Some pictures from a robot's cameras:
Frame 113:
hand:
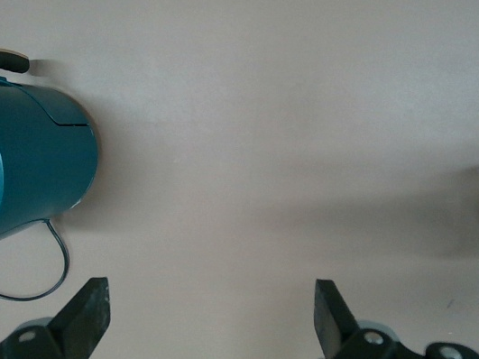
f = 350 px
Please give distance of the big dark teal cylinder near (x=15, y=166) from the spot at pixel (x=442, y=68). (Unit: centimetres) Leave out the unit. 66.1
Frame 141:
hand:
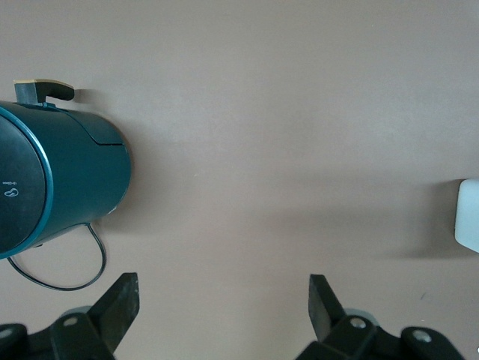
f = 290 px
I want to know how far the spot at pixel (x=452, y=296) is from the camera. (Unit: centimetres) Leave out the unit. 64.0
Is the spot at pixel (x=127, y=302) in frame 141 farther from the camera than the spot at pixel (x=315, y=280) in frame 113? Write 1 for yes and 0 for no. 0
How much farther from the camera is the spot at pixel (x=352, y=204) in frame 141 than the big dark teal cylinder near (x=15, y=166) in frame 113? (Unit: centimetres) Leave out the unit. 22.7
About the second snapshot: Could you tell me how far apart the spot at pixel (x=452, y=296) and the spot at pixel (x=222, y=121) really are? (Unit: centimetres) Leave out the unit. 63.8
